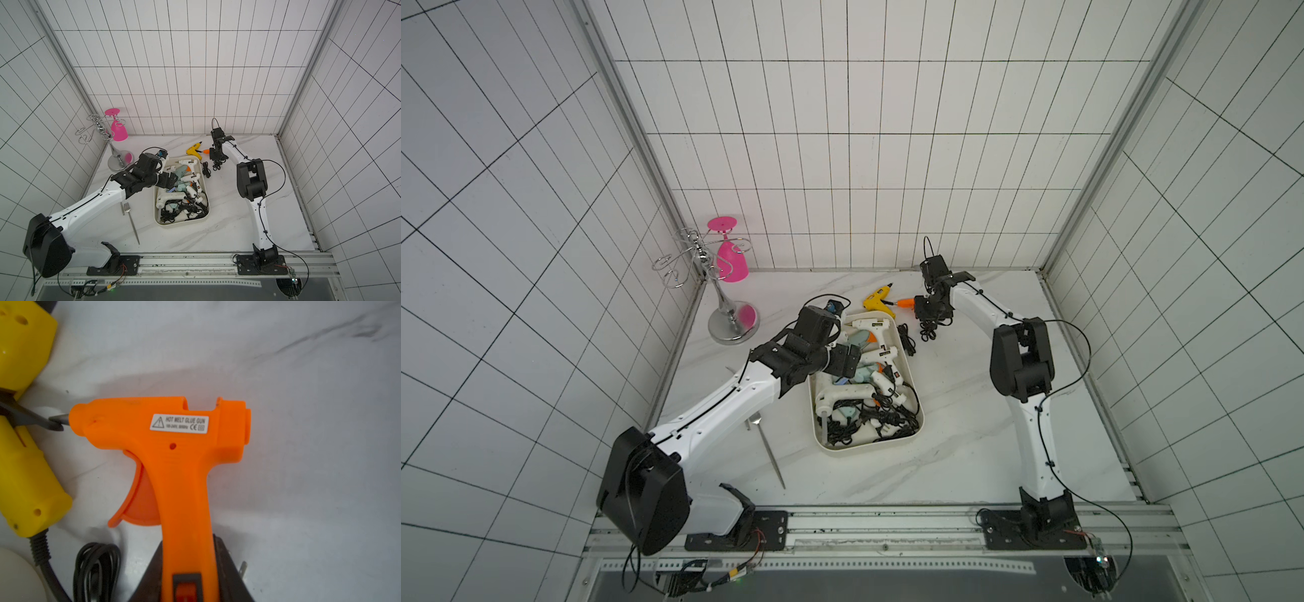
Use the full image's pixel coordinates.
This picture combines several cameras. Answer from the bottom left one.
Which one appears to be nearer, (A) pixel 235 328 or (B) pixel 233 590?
(B) pixel 233 590

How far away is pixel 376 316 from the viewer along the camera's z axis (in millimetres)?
107

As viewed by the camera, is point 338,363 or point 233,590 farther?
point 338,363

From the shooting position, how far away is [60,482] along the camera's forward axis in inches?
4.51

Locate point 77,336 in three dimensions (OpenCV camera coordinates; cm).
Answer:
(-8.1, -7.1, 10.7)

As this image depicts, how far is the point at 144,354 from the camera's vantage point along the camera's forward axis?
10.7cm

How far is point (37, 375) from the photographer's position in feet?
0.353

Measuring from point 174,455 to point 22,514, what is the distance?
0.102m

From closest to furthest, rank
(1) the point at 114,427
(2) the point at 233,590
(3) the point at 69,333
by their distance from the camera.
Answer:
(2) the point at 233,590
(1) the point at 114,427
(3) the point at 69,333

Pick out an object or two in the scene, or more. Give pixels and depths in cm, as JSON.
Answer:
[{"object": "orange plastic glue gun", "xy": [165, 436], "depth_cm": 8.0}]

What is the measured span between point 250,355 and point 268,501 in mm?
88

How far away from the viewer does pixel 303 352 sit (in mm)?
108

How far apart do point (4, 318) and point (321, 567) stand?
235mm

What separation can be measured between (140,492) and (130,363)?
0.252 feet

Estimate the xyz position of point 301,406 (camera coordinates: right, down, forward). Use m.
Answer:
(0.064, -0.027, 0.110)

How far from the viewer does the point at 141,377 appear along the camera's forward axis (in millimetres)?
108

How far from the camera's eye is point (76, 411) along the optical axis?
0.090 meters

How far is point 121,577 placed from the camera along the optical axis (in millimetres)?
122
